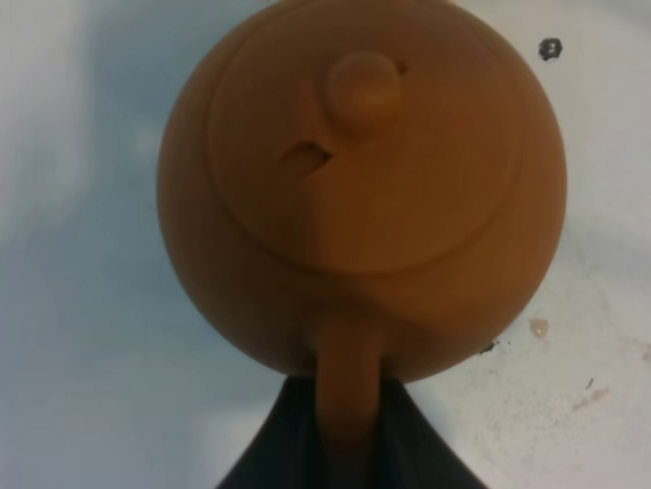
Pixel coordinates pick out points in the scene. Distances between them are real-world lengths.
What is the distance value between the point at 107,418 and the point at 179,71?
0.368 ft

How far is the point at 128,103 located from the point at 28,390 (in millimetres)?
96

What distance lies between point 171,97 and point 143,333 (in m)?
0.076

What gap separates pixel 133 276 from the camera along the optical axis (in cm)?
19.8

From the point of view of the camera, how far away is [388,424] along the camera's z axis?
0.086m

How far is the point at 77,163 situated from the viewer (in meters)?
0.200

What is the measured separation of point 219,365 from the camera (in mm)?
196

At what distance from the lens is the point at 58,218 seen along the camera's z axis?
200mm

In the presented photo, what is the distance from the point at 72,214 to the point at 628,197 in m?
0.176

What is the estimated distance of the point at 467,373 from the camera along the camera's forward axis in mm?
194

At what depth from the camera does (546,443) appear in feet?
0.632

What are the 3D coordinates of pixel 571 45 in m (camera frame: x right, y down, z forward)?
(0.078, -0.062, 0.198)

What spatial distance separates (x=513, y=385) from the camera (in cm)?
19.4

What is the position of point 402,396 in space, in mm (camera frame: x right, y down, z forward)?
(12, 23, 94)

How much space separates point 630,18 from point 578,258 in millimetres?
78

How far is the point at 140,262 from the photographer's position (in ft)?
0.651

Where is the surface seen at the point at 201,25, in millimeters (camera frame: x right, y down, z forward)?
(-40, -69, 200)

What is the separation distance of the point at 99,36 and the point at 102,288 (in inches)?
3.19
